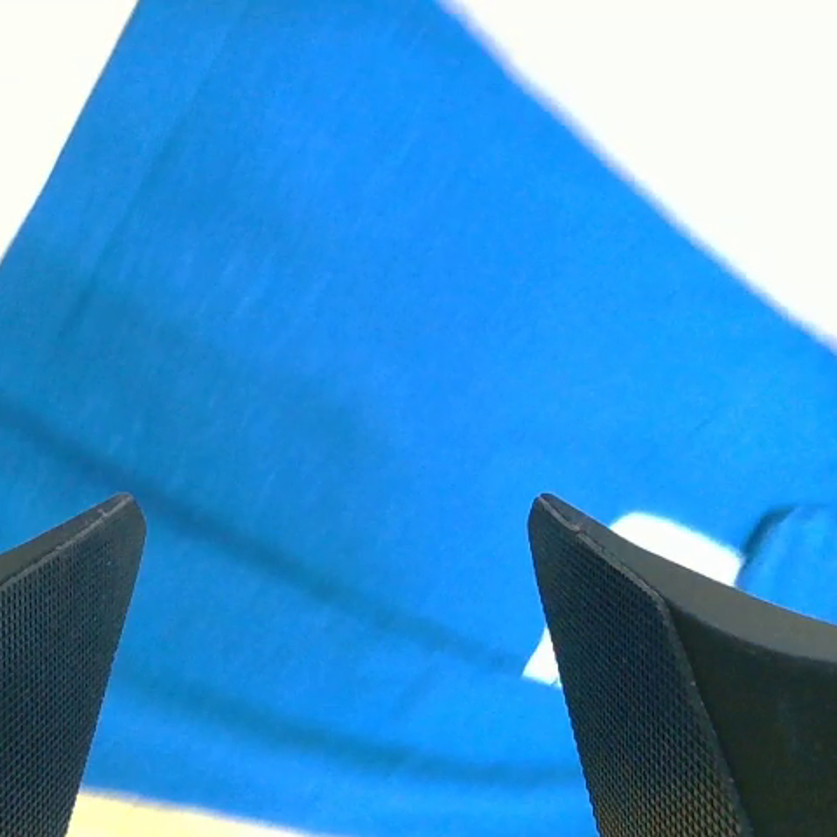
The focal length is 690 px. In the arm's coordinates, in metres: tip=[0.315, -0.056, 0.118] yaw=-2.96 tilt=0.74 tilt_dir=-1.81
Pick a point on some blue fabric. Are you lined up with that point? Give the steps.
Blue fabric: pixel (323, 297)
Where the gripper would land if lowered vertically: (240, 422)
Error right in the image ≈ 0.031 m
Error up in the image ≈ 0.044 m
Image right, in the arm's axes = (cos(yaw), sin(yaw)) = (cos(-2.96), sin(-2.96)) = (-0.984, -0.181)
Image up, in the arm's axes = (-sin(yaw), cos(yaw)) = (0.181, -0.984)
Move = error right × image right + error up × image up = 0.031 × (-0.984, -0.181) + 0.044 × (0.181, -0.984) = (-0.023, -0.049) m
Goal = tip + move = (0.315, -0.056) + (-0.023, -0.049) = (0.292, -0.105) m
Length of the move = √((-0.023)² + (-0.049)²) = 0.054 m
Lined up (within 0.02 m)? 0.054 ≥ 0.02, so no
